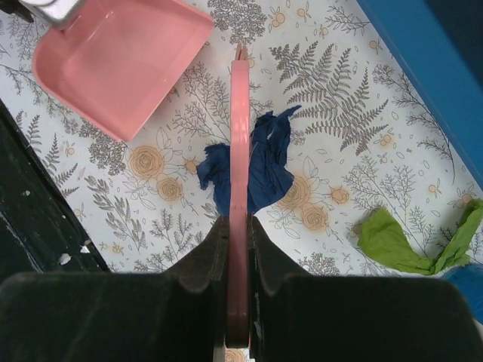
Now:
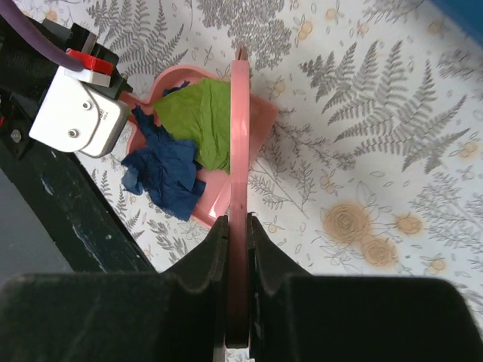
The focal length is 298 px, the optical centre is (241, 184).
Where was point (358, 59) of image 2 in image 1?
[318, 54]
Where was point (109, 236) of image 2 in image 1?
[27, 192]
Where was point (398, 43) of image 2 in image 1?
[347, 49]
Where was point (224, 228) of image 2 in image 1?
on the gripper
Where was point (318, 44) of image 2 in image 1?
[288, 35]
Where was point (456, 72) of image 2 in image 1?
[383, 81]
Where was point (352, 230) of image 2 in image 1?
[295, 198]
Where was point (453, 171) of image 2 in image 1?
[375, 155]
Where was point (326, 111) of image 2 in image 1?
[287, 92]
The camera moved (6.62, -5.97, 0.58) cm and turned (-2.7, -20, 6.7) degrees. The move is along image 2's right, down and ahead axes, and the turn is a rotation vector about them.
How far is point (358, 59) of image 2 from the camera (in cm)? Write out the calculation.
Match in image 1: (318, 54)
Lens distortion: small
With the camera's turn undone = (318, 54) rotated by (2.7, 20, -6.7) degrees = (428, -3)
Shift in x = 428 - 358 = 70 px
Pixels from centre = 428 - 241 = 187 px
Depth = (focal length * move right - pixels from centre * move ahead) / shift = (298 * 6.62 - 187 * 0.58) / 70 = (1972.76 - 108.46) / 70 = 1864.3 / 70 = 26.6 cm
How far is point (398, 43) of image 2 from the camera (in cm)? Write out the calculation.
Match in image 1: (347, 49)
Lens distortion: small
With the camera's turn undone = (347, 49) rotated by (2.7, 20, -6.7) degrees = (469, -21)
Shift in x = 469 - 398 = 71 px
Pixels from centre = 469 - 241 = 228 px
Depth = (focal length * move right - pixels from centre * move ahead) / shift = (298 * 6.62 - 228 * 0.58) / 71 = (1972.76 - 132.24) / 71 = 1840.52 / 71 = 25.9 cm
